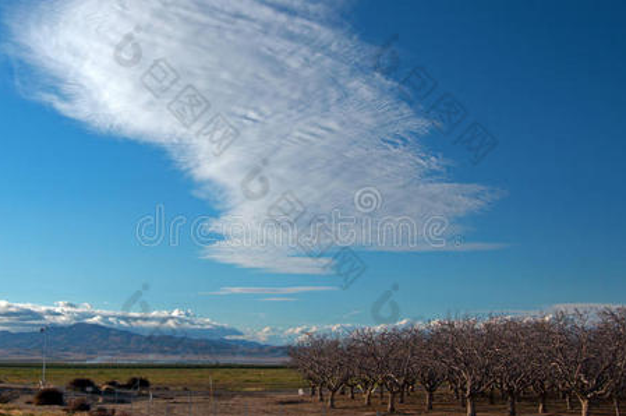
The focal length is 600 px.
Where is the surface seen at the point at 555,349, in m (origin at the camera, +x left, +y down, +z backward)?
(-16.06, 9.41, -39.84)

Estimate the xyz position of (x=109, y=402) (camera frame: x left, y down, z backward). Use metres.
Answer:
(22.50, 21.52, -65.23)

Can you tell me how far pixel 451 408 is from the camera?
5556cm

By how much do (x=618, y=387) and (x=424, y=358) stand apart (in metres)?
17.5

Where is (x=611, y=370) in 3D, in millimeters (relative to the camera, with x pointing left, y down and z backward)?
(-18870, 10307, -38111)

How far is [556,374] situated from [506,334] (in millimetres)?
12224

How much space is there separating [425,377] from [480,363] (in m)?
9.21

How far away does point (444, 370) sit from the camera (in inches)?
1927

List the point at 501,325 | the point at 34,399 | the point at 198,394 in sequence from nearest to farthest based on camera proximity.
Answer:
the point at 501,325 < the point at 34,399 < the point at 198,394

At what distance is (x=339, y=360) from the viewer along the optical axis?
2436 inches

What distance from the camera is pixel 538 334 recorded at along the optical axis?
48.5 metres

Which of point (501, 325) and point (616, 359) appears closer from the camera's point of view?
point (616, 359)

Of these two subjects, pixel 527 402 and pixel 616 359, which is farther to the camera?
pixel 527 402

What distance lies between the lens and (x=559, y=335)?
132ft

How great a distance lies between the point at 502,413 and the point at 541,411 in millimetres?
3059

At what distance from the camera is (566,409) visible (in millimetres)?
52561

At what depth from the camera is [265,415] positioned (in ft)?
175

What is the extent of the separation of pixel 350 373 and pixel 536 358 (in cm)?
2195

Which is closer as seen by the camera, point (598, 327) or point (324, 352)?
point (598, 327)

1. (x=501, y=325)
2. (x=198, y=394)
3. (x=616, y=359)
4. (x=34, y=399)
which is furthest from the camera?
(x=198, y=394)

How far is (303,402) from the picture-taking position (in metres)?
66.4

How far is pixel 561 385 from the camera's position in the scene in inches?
1612

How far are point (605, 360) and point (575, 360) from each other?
1.94m
